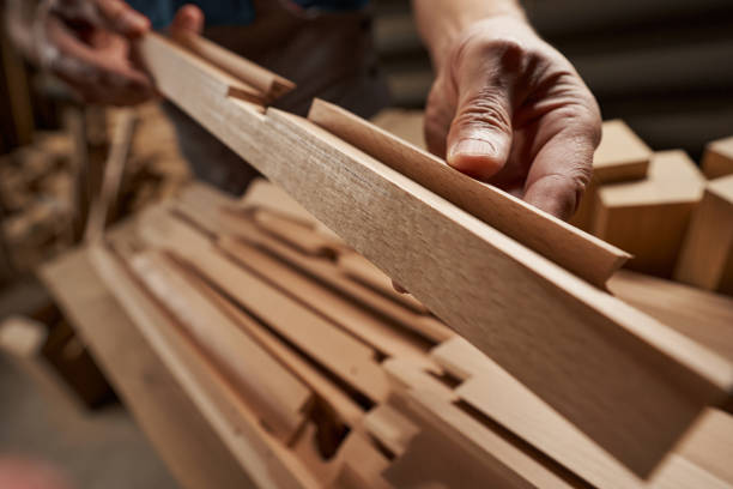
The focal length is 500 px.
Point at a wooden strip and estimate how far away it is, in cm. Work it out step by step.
Location: (510, 300)
Opposite edges: (266, 124), (690, 422)
Apparent size = √((690 - 266)² + (422 - 124)²) = 518 px
Real size ≈ 25.0 cm
Depth = focal length × real size / apparent size = 500 × 25.0 / 518 = 24.1 cm
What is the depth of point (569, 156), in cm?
36.2
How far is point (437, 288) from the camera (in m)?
0.276
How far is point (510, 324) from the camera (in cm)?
24.7
